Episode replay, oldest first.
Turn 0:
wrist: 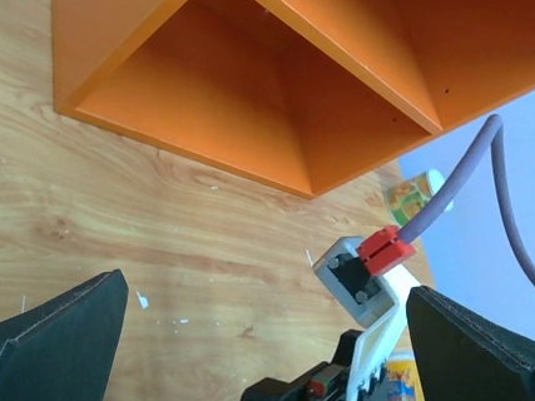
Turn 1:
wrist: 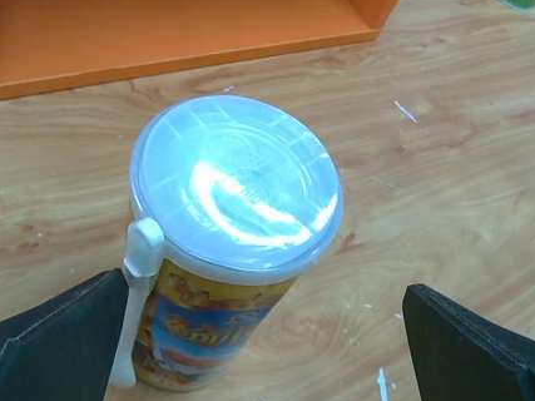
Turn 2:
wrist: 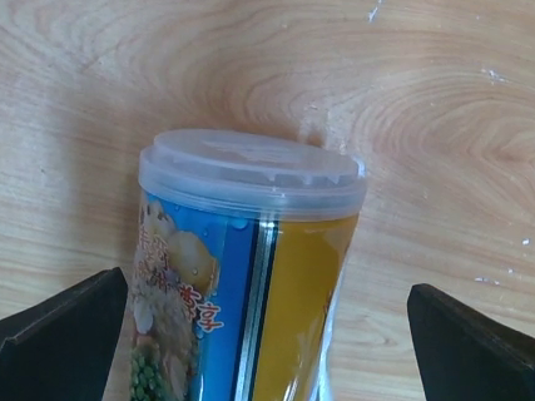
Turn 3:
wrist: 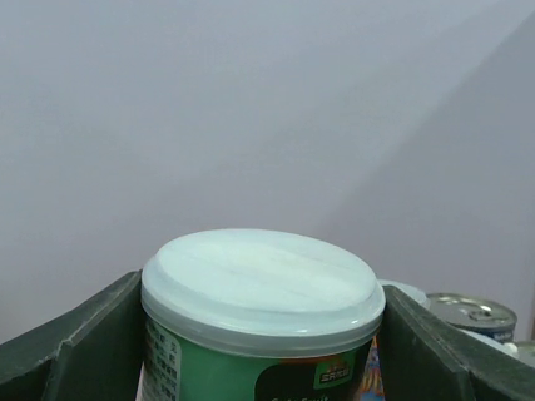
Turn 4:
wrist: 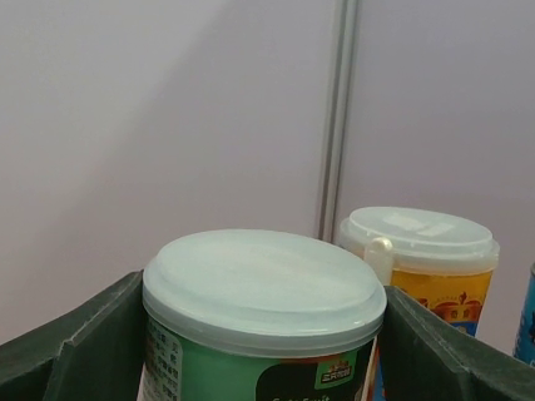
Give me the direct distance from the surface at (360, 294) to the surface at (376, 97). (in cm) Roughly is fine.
About 71 centimetres.
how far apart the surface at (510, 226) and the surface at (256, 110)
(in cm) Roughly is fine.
About 40 centimetres.
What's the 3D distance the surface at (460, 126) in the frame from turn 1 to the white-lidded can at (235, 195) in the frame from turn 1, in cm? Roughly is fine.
About 35 centimetres.
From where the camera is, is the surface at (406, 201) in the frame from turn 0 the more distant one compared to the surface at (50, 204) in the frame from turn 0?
Yep.
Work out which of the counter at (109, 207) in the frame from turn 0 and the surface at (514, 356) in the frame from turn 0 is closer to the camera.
The surface at (514, 356) in the frame from turn 0.
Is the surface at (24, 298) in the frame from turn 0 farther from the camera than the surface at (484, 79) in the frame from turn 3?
Nope.
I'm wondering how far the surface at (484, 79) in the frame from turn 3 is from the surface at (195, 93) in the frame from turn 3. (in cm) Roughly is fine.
About 46 centimetres.
